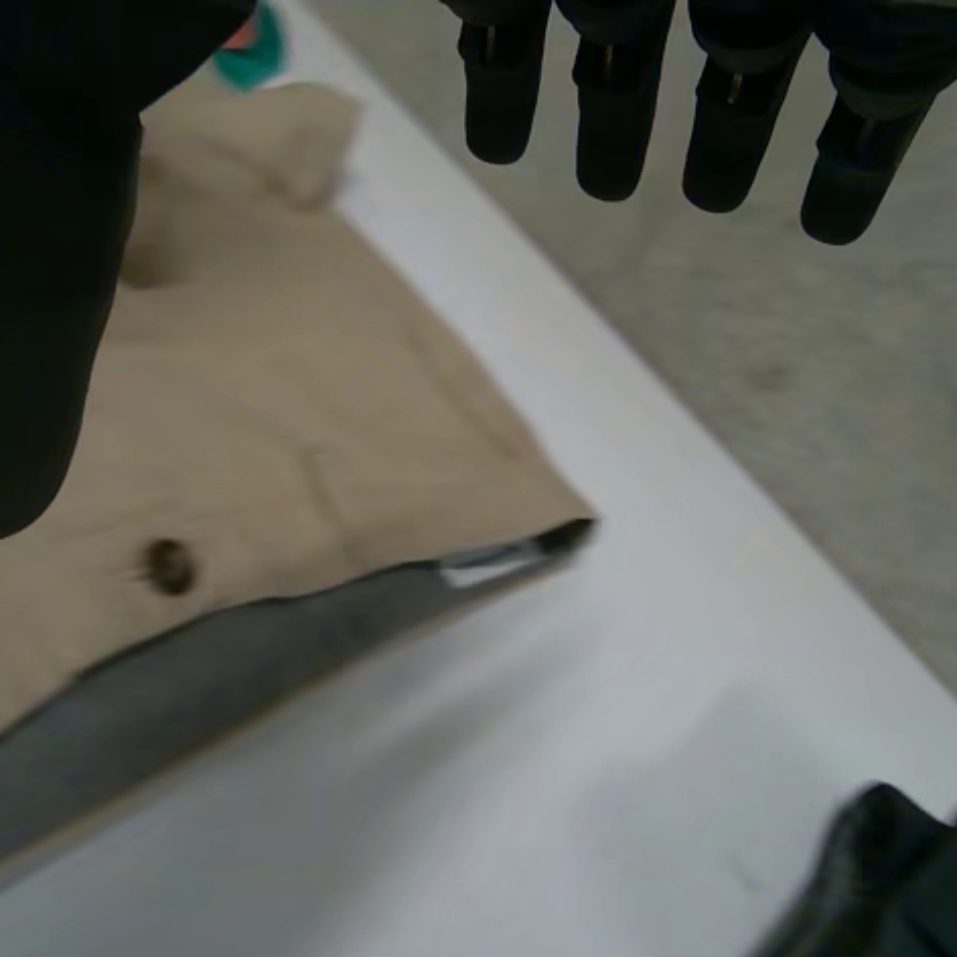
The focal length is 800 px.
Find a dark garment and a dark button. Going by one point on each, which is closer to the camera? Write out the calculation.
Dark garment: pixel (919, 893), depth ≈ 29.2 cm
Dark button: pixel (173, 566), depth ≈ 25.5 cm
Compare the depths: 25.5 < 29.2
Closer: dark button
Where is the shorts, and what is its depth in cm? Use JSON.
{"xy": [272, 388], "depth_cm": 33.0}
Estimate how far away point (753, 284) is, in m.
0.64
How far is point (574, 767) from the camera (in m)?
0.31
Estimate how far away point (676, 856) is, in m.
0.31
